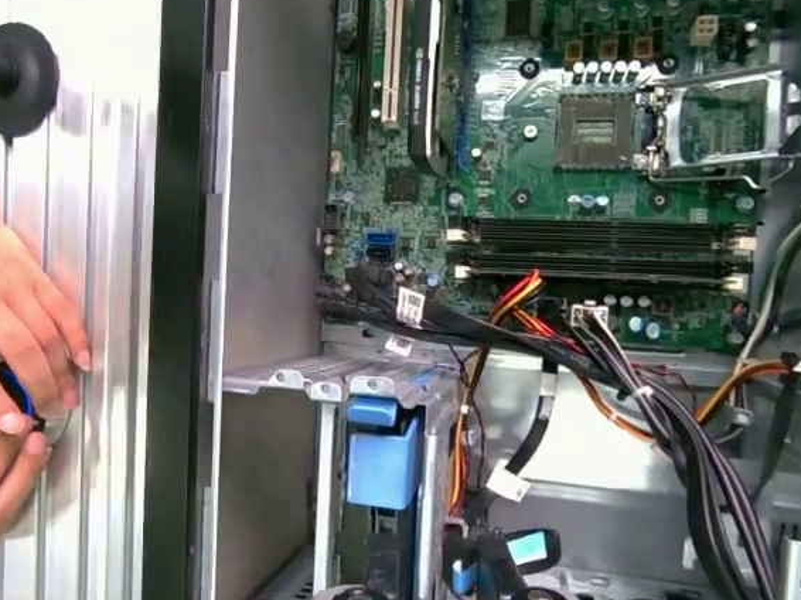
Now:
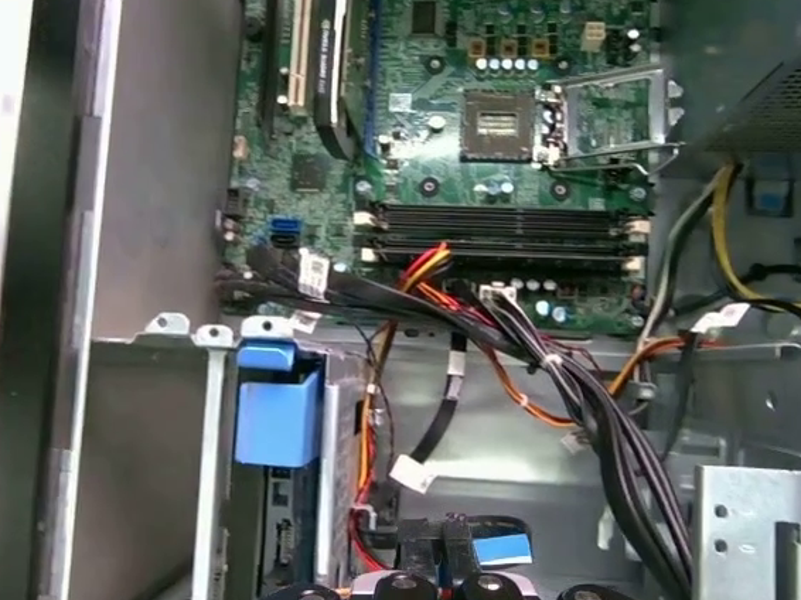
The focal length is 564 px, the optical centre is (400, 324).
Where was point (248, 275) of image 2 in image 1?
[347, 288]
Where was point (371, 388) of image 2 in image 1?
[464, 409]
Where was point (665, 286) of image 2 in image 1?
[771, 302]
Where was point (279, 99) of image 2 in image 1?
[372, 113]
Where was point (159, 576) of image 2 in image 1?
[277, 562]
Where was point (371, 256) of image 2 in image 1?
[464, 274]
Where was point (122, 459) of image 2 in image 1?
[245, 470]
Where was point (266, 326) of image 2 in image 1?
[371, 384]
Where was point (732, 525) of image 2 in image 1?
out of view
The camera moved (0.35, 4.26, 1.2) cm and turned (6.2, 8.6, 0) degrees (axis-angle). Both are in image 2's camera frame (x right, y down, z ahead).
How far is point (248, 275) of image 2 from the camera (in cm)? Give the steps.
Match in image 1: (347, 288)
Lens distortion: small
Without the rotation = (347, 288) rotated by (-6.2, -8.6, 0) degrees = (260, 349)
Parallax in y = 349 − 275 = 74 px
Pixels from centre = 349 − 324 = 25 px
Depth = (focal length × move down − pixels from centre × move ahead) ÷ parallax = (564 × 4.26 − 25 × 1.2) ÷ 74 = (2402.64 − 30) ÷ 74 = 2372.64 ÷ 74 = 32.1 cm
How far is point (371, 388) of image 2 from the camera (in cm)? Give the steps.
Match in image 1: (464, 409)
Lens distortion: small
Without the rotation = (464, 409) rotated by (-6.2, -8.6, 0) degrees = (379, 472)
Parallax in y = 472 − 388 = 84 px
Pixels from centre = 472 − 324 = 148 px
Depth = (focal length × move down − pixels from centre × move ahead) ÷ parallax = (564 × 4.26 − 148 × 1.2) ÷ 84 = (2402.64 − 177.6) ÷ 84 = 2225.04 ÷ 84 = 26.5 cm
